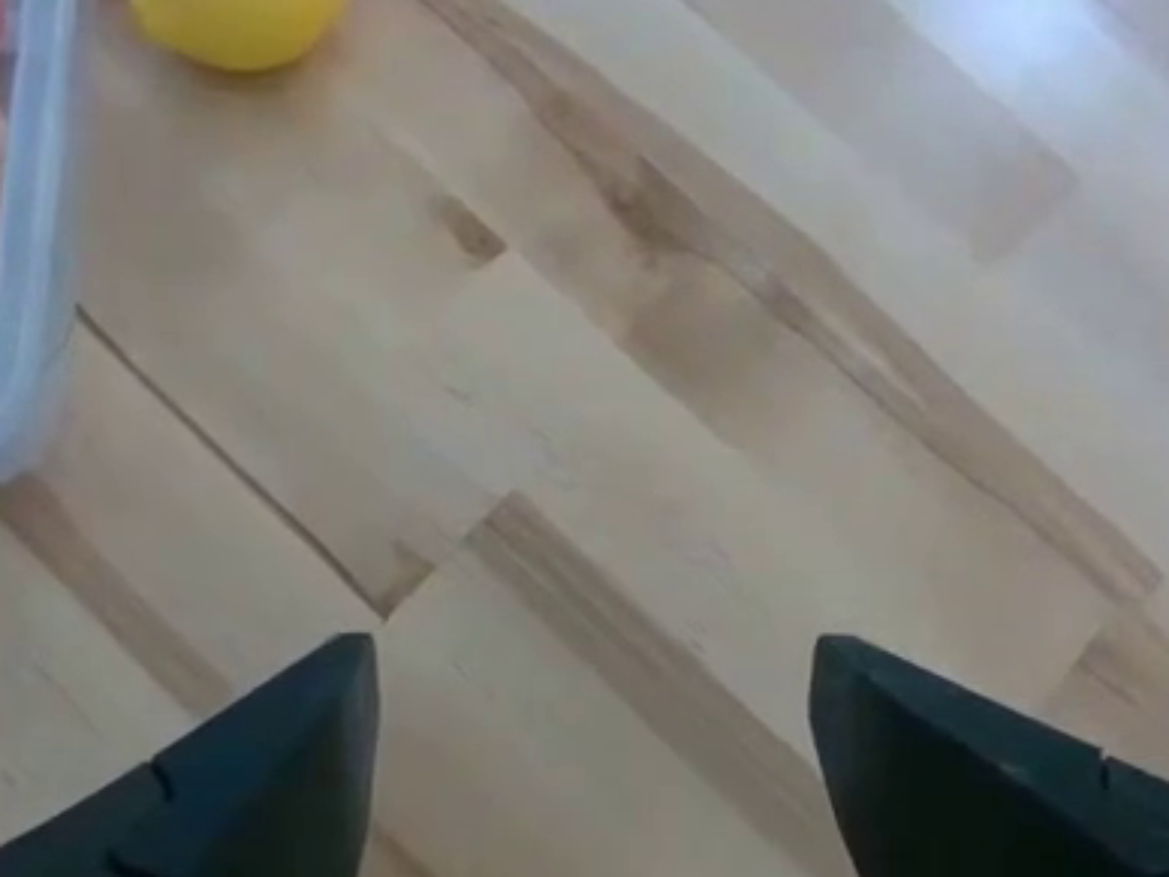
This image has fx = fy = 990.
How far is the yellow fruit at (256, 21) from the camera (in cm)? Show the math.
Actual span ≈ 4.5 cm
Endpoints: (137, 21), (335, 21)
Span in pixels = 335 − 137 = 198 px
Depth = focal length × actual span ÷ span in pixels = 990 × 4.5 ÷ 198 = 22.5 cm
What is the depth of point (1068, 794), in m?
0.070
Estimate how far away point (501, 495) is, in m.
0.233
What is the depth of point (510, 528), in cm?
23.1
